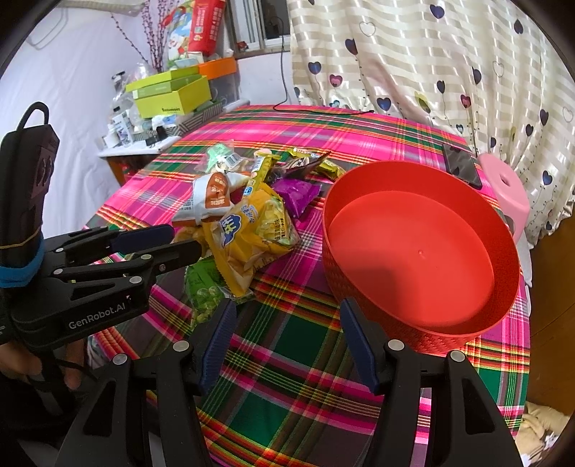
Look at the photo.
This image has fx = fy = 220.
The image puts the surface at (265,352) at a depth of 165 mm.
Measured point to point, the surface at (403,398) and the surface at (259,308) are 158 mm apart.
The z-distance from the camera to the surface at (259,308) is 193 mm.
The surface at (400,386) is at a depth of 52 mm.
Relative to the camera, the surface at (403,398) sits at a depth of 47 mm.
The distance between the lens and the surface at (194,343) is 77 mm.
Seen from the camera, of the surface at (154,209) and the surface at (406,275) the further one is the surface at (154,209).
